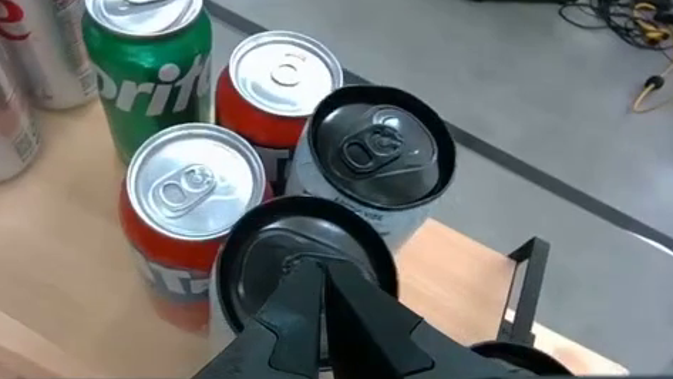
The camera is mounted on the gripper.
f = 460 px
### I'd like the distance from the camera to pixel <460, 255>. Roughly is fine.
34 cm

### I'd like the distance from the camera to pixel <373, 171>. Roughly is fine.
16 cm

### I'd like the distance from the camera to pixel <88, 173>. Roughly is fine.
29 cm

